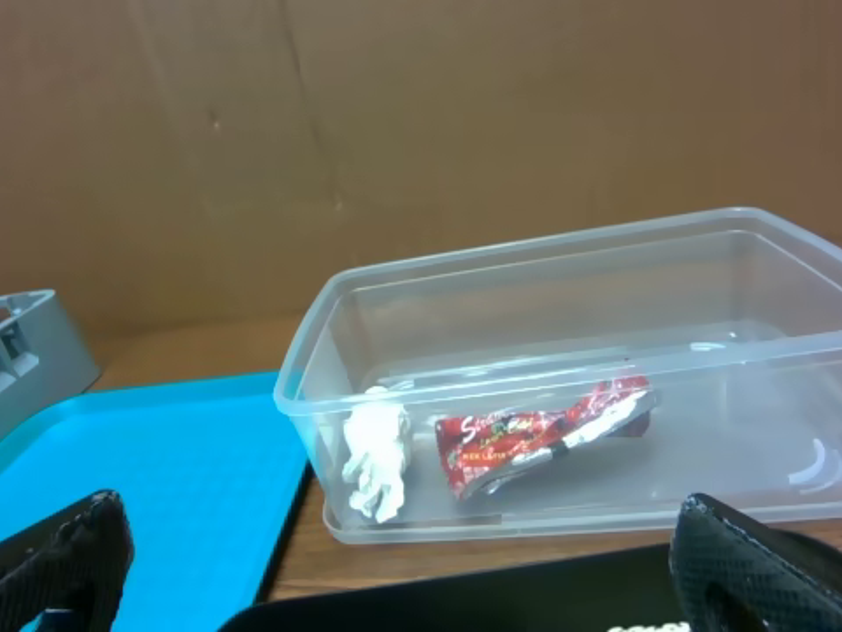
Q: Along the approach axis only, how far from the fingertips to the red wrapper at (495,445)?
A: Something like 16.9 cm.
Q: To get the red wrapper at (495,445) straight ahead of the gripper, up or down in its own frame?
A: You'd move down.
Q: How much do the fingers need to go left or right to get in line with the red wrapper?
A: 4.9 cm to the right, approximately.
